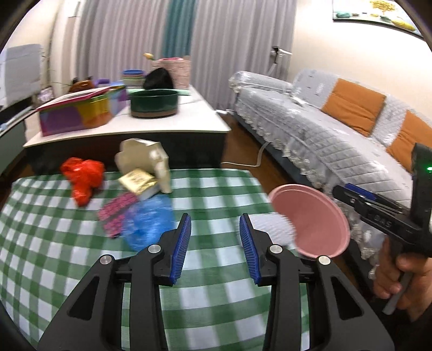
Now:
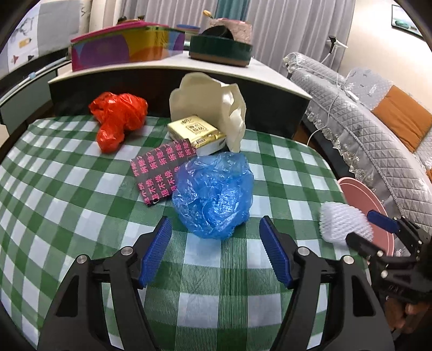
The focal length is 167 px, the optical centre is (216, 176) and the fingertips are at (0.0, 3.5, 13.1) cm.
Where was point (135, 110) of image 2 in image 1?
[95, 172]
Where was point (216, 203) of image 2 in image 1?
[149, 232]
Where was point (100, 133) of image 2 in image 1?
[74, 192]
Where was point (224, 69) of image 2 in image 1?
[154, 125]
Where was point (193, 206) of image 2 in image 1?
[136, 235]
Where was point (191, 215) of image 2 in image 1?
[135, 241]
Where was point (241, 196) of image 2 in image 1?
[163, 226]
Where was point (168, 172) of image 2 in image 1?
[122, 215]
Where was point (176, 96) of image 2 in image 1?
[120, 157]
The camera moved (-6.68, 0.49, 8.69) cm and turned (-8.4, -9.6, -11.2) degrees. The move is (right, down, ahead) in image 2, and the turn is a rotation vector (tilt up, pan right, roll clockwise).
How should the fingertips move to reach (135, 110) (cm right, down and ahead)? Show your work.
Match in image 1: (95, 172)
Lens distortion: too large to triangulate
Depth ≈ 20.0 cm
Right of the camera ≈ -11.2 cm
Down from the camera ≈ -9.2 cm
Offset = (right, down, depth) − fingertips = (-11.2, -9.2, 20.0) − (0.0, 3.5, 13.1) = (-11.2, -12.7, 6.9) cm
Would the fingertips close on that exact spot? no
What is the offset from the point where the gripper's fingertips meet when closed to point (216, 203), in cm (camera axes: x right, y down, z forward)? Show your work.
Match in image 1: (149, 232)
Lens distortion: too large to triangulate
Depth ≈ 13.4 cm
Right of the camera = (x − centre x) × depth / focal length = (216 − 216) × 13.4 / 167 = 0.0 cm
Down from the camera = (y − centre y) × depth / focal length = (203 − 176) × 13.4 / 167 = 2.2 cm
Offset = (right, down, depth) − fingertips = (0.0, 2.2, 13.4) − (0.0, 3.5, 13.1) = (0.0, -1.3, 0.3) cm
Would the fingertips close on that exact spot? maybe
